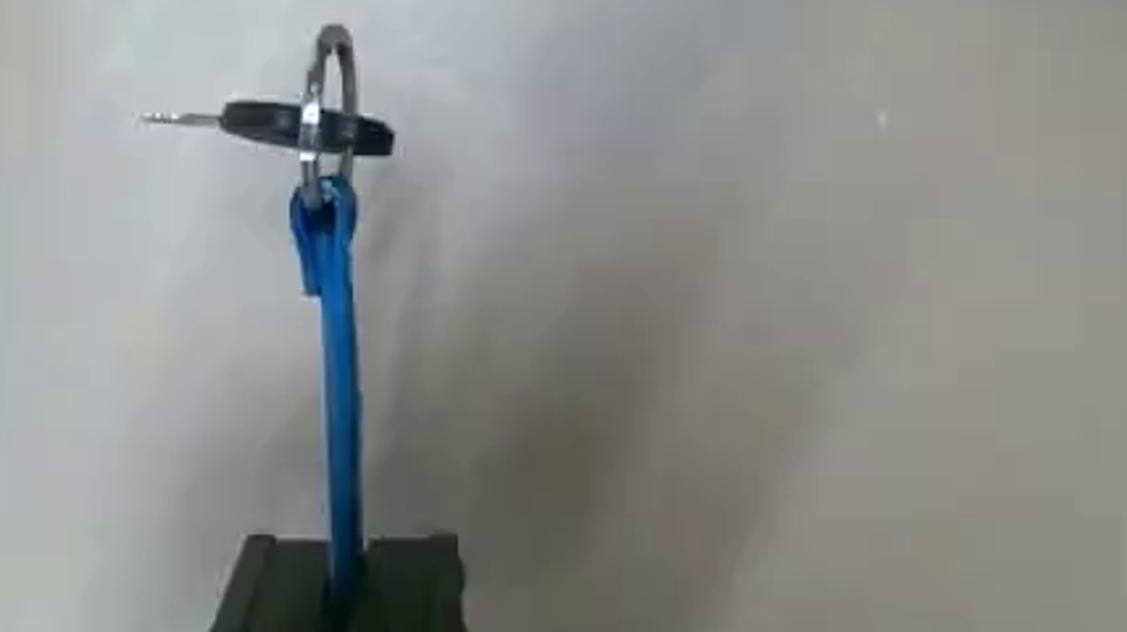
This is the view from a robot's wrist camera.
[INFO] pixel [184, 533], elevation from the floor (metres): 0.000
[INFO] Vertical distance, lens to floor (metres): 0.269
